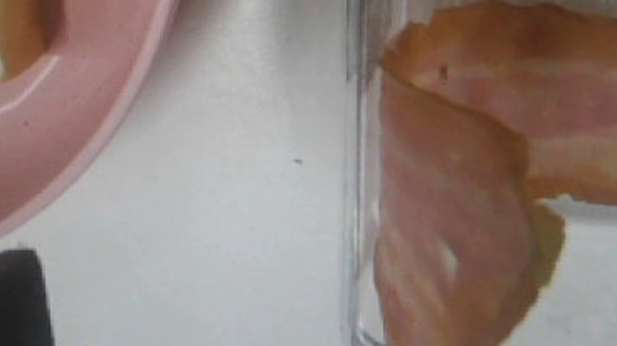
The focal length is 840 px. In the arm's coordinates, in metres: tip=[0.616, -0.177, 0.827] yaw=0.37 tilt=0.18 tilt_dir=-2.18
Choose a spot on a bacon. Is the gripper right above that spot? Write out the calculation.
Bacon: pixel (466, 251)
Spot straight below the gripper: (373, 205)
Gap right in the image ≈ 0.015 m
Gap up in the image ≈ 0.004 m
Image right, in the arm's axes = (cos(yaw), sin(yaw)) = (cos(0.37), sin(0.37)) = (0.932, 0.362)
Image up, in the arm's axes = (-sin(yaw), cos(yaw)) = (-0.362, 0.932)
Move = gap right × image right + gap up × image up = 0.015 × (0.932, 0.362) + 0.004 × (-0.362, 0.932) = (0.013, 0.009) m
New position = tip + move = (0.616, -0.177) + (0.013, 0.009) = (0.629, -0.168) m
Length of the move = √(0.013² + 0.009²) = 0.016 m
Lined up (within 0.02 m)? 0.016 < 0.02, so yes
